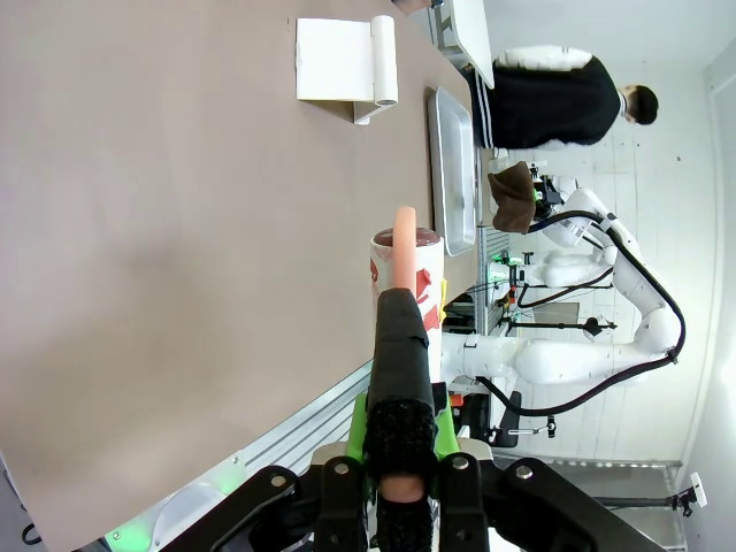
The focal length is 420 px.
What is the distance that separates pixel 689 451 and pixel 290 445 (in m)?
4.76

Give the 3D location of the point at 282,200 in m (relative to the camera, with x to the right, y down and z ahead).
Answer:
(-0.086, -0.081, 0.408)

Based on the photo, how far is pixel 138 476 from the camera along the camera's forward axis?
255mm

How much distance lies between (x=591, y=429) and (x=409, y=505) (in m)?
4.60

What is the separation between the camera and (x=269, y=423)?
39.4 centimetres

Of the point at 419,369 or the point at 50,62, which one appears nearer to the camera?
the point at 419,369

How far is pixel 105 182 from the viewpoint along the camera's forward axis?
0.770 feet

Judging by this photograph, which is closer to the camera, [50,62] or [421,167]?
[50,62]

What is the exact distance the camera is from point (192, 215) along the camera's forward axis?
1.010 ft

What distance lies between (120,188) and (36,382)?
0.14m

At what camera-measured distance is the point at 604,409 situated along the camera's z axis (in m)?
3.68

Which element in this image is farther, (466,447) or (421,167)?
(421,167)

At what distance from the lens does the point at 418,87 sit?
74.5 cm

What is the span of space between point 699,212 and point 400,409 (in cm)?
415.7

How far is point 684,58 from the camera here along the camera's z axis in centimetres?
254.4

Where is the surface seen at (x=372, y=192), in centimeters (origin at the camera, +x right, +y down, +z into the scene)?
(0.6, -12.6, 58.3)

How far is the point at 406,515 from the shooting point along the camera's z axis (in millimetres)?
105

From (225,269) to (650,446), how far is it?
476.7 cm

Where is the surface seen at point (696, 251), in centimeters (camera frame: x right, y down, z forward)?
(300.7, -27.9, 298.2)

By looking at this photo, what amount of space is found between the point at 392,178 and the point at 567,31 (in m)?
3.49

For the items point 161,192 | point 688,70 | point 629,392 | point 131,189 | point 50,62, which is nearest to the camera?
point 50,62

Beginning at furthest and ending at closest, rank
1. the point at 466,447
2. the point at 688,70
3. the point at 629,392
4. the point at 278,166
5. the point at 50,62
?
the point at 629,392, the point at 688,70, the point at 278,166, the point at 50,62, the point at 466,447

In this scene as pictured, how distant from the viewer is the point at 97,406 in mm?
230
